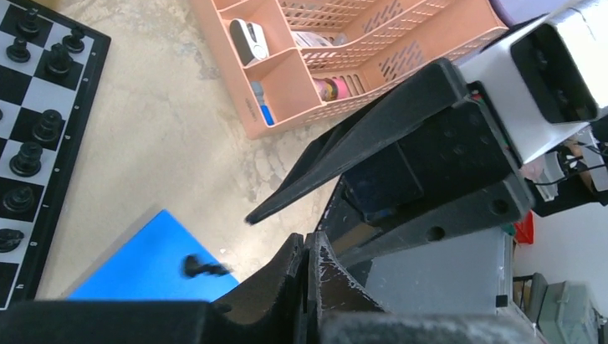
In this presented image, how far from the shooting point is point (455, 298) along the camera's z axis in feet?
2.223

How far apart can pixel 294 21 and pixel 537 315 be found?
2116 mm

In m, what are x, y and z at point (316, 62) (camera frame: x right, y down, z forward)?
(0.021, -0.172, 0.568)

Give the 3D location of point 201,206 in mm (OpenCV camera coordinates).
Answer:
(-114, 38, 409)

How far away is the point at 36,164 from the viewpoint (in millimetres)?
298

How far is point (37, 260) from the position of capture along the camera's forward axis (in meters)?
0.289

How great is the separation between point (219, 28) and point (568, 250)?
2631 millimetres

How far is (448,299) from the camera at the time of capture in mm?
661

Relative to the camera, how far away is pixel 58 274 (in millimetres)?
306

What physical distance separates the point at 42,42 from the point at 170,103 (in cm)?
12.4

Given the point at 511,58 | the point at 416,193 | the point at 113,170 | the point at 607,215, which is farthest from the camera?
the point at 607,215

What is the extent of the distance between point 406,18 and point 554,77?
0.460m

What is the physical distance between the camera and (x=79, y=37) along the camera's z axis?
0.346m

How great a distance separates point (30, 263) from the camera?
11.22 inches

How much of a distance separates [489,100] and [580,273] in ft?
8.495

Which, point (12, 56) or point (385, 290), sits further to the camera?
point (385, 290)

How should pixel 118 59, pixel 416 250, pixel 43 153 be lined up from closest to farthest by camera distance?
pixel 43 153 < pixel 118 59 < pixel 416 250

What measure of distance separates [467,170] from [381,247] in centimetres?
5.7

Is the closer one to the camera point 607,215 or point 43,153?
point 43,153

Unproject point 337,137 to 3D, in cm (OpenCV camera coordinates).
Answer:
(2.0, -2.0, 21.1)

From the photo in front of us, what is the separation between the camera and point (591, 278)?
2.014 meters

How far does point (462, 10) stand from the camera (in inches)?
21.80

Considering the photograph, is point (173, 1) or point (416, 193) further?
point (173, 1)
